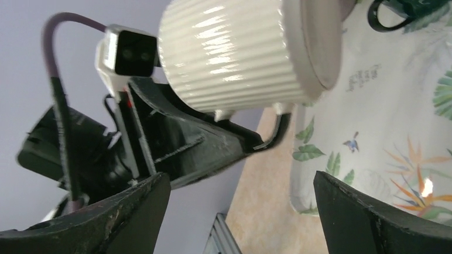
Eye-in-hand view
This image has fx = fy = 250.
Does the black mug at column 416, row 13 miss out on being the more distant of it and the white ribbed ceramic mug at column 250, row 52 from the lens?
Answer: no
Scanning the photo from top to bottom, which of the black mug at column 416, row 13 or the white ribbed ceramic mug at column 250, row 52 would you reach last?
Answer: the white ribbed ceramic mug
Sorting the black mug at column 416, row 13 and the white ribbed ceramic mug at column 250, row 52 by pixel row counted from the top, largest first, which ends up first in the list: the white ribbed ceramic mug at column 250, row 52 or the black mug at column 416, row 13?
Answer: the white ribbed ceramic mug
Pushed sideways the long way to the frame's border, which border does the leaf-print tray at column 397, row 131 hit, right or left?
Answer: left
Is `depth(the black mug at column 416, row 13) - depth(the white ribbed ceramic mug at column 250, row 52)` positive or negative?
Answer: positive
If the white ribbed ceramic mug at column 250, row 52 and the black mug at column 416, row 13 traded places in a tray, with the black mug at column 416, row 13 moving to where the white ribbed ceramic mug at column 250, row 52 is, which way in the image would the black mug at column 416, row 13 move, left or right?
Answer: left
